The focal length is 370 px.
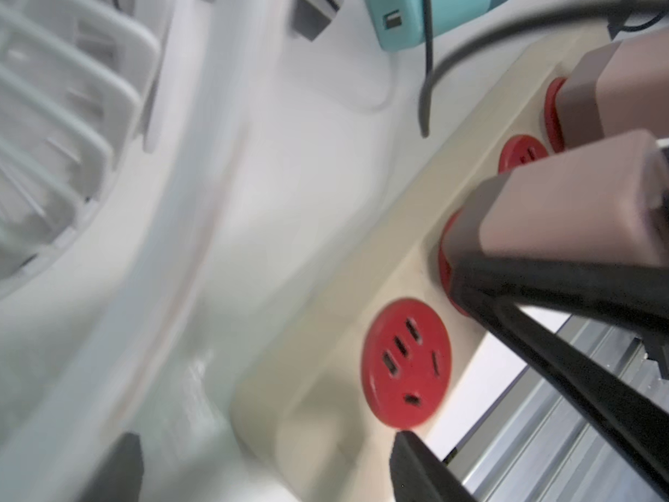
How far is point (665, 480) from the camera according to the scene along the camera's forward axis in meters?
0.106

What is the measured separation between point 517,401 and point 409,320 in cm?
12.6

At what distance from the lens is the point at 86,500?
6.4 cm

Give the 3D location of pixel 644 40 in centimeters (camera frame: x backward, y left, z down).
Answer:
(-16.4, -11.6, -7.7)

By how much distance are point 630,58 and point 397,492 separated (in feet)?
0.551

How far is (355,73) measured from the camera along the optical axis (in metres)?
0.150

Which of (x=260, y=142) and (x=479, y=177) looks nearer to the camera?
(x=260, y=142)

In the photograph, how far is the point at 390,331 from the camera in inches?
4.73

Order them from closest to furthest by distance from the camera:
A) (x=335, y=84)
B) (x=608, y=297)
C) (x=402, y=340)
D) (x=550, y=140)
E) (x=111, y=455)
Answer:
(x=111, y=455) → (x=608, y=297) → (x=402, y=340) → (x=335, y=84) → (x=550, y=140)

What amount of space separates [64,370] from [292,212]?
3.32 inches

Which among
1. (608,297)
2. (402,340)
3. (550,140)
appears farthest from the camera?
(550,140)

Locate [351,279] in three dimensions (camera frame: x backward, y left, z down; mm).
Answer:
(-133, -5, 9)

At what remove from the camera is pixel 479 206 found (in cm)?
13.5

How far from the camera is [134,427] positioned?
0.100m

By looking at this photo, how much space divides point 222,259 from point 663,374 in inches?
13.11

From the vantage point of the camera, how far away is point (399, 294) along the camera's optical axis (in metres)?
0.125

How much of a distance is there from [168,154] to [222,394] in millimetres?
74

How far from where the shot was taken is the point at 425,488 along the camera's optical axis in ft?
0.266

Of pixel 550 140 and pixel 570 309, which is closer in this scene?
pixel 570 309

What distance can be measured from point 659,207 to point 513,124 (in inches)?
2.53

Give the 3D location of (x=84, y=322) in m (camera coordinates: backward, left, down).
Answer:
(-0.092, 0.070, 0.019)

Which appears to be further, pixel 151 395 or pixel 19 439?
pixel 151 395

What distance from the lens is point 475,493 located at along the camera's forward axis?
7.60 inches
